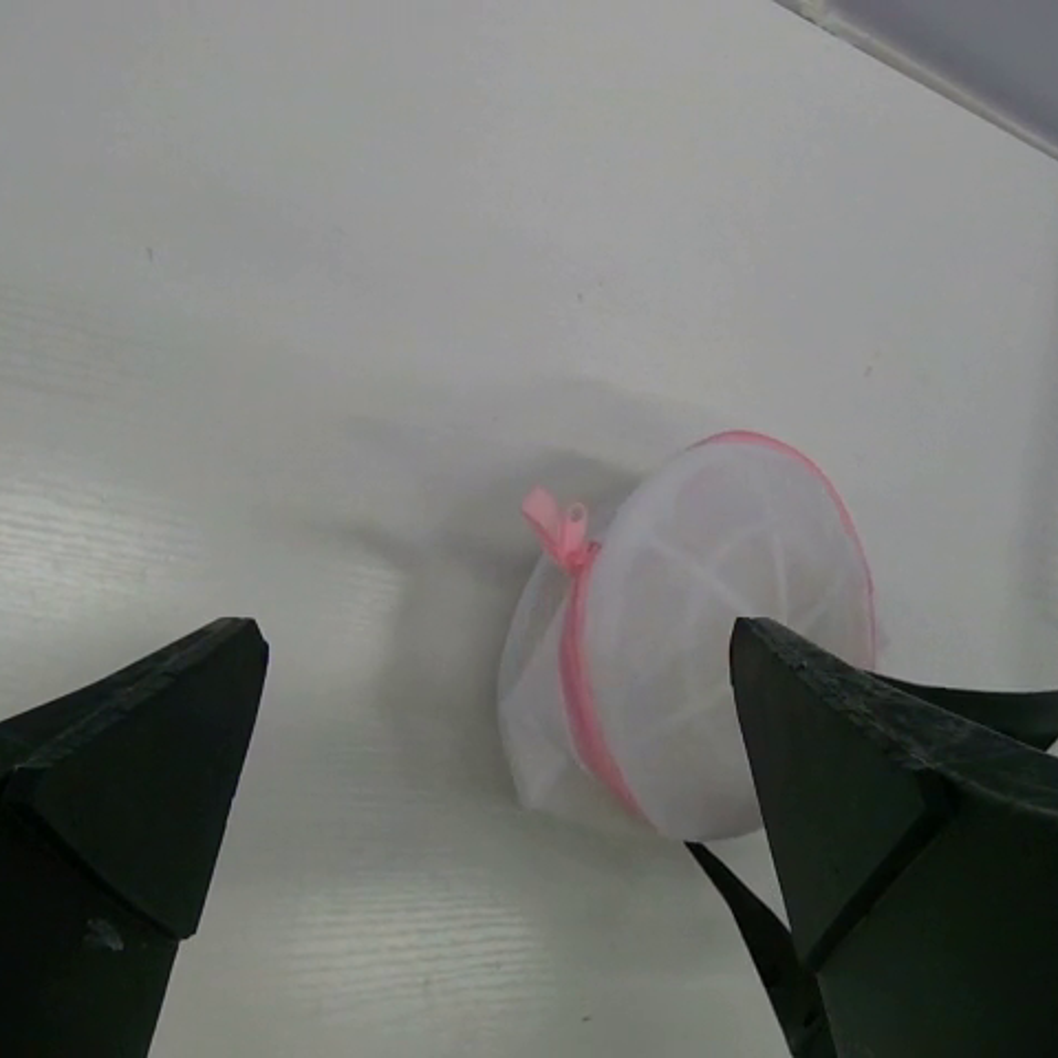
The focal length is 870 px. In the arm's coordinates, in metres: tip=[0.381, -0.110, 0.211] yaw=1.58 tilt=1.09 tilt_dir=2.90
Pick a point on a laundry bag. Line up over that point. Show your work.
Laundry bag: pixel (688, 631)
Going straight down, the gripper lands at: (286, 655)
Gap right in the image: about 0.115 m
Gap up in the image: about 0.006 m
Image right, in the arm's axes = (cos(yaw), sin(yaw)) = (cos(1.58), sin(1.58)) = (-0.009, 1.000)
Image up, in the arm's axes = (-sin(yaw), cos(yaw)) = (-1.000, -0.009)
Move = gap right * image right + gap up * image up = 0.115 * (-0.009, 1.000) + 0.006 * (-1.000, -0.009) = (-0.007, 0.115) m
New position = tip + move = (0.381, -0.110) + (-0.007, 0.115) = (0.374, 0.005) m
Length of the move = sqrt((-0.007)^2 + 0.115^2) = 0.115 m
Lined up to begin with (within 0.02 m)? 0.115 >= 0.02, so no
